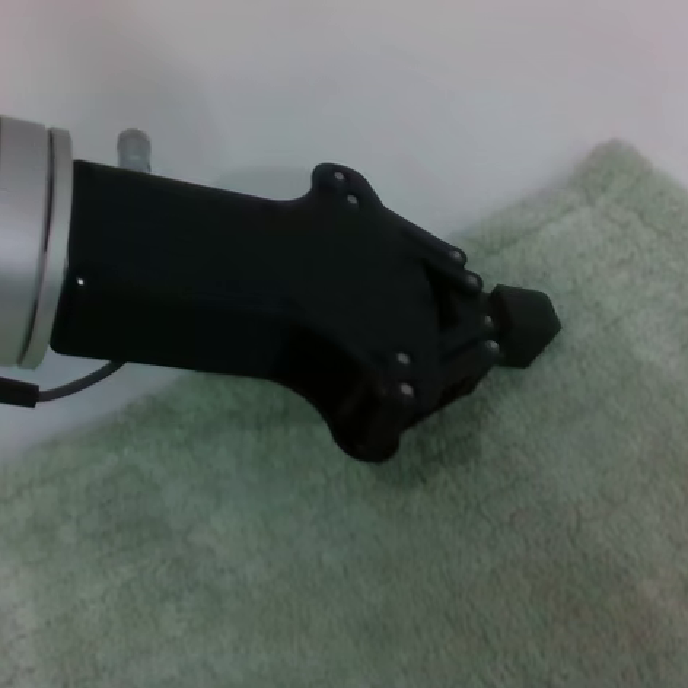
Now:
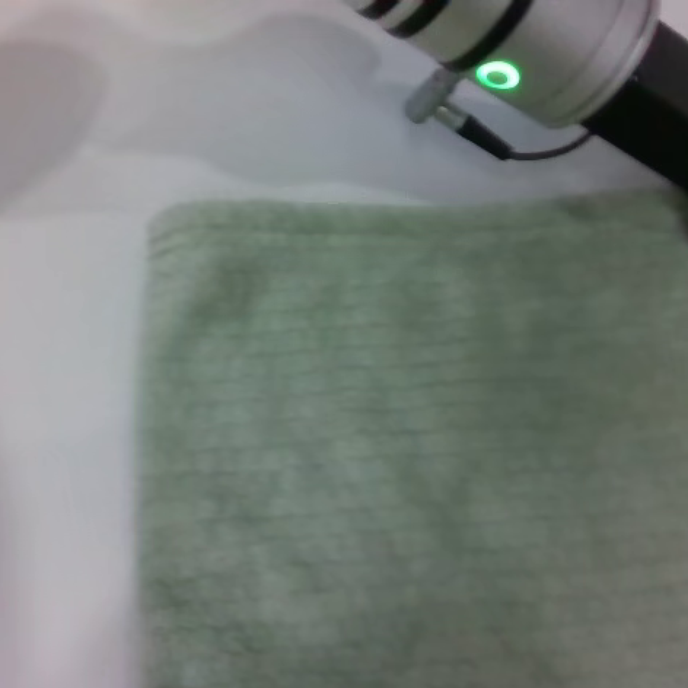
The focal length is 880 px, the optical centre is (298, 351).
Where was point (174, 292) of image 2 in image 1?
out of view
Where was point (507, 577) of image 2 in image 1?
out of view
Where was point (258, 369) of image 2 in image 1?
out of view
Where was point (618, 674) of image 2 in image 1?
out of view
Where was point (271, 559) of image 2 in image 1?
out of view
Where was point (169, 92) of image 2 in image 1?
out of view
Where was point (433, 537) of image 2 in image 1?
out of view
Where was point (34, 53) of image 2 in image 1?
out of view
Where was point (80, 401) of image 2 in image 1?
out of view
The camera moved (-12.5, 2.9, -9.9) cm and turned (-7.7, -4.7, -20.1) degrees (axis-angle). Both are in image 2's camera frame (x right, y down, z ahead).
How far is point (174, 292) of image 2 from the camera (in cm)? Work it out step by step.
In image 1: out of view, so can't triangulate
Depth by eye ≈ 33.6 cm
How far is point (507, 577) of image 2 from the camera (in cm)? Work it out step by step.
In image 1: out of view, so can't triangulate
Depth by eye ≈ 30.2 cm
